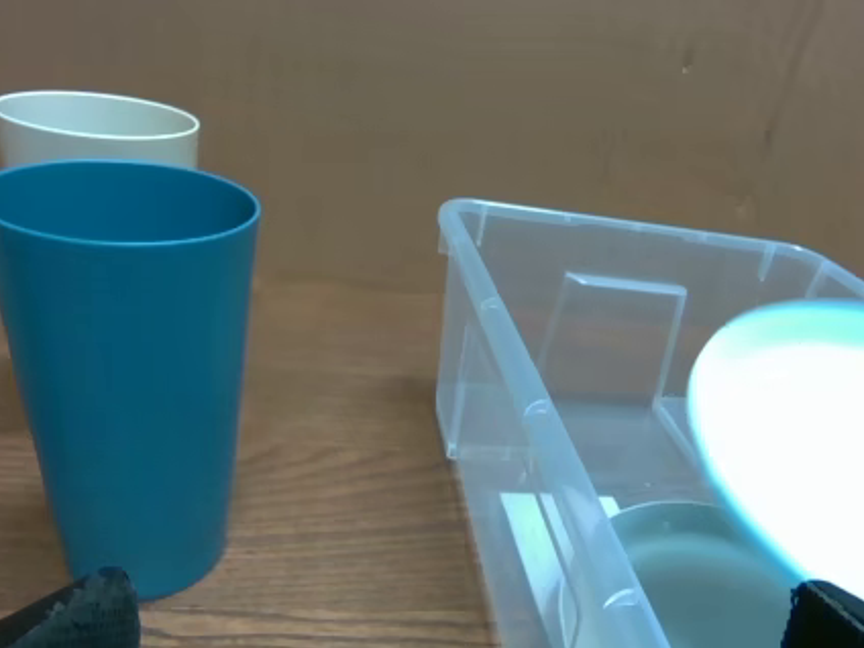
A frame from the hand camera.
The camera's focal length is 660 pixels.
Q: Which side edge of the image, right or left, would the container @ (594,298) reach if pushed sideways along the longest route out?
A: left
Q: Quick one, camera's view: which side of the blue cup @ (159,367) is closer to the gripper, left or right?
A: right
